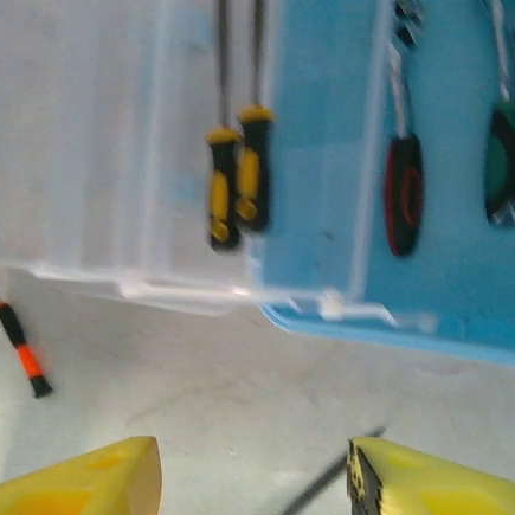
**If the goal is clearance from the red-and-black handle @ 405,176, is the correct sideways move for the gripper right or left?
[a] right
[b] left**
[b]

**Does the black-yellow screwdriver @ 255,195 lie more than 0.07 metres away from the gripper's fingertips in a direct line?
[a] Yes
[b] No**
[a]

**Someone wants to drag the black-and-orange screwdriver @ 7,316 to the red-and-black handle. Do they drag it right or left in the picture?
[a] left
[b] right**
[b]

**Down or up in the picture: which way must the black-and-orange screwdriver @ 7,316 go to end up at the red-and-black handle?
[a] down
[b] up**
[b]

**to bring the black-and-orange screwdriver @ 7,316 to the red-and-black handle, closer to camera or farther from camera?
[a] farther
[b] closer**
[b]

